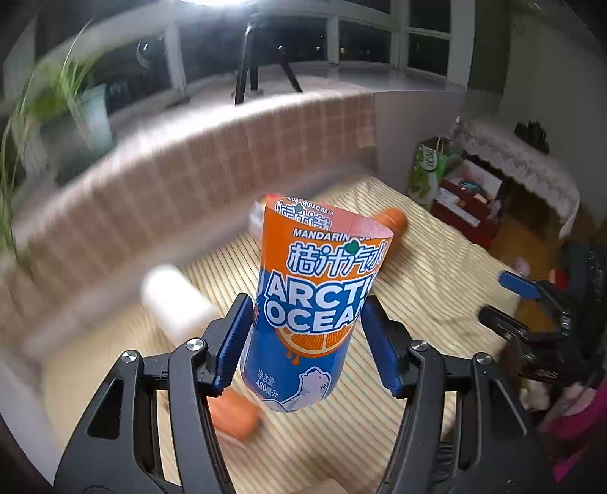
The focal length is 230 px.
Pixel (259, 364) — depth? 10.2 centimeters
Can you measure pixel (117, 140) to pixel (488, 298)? 67.2 centimeters
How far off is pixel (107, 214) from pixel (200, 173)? 14.7 centimeters
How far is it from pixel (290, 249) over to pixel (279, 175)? 32.9 centimeters
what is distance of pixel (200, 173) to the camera 29.5 centimeters
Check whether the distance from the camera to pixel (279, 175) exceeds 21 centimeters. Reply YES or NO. YES
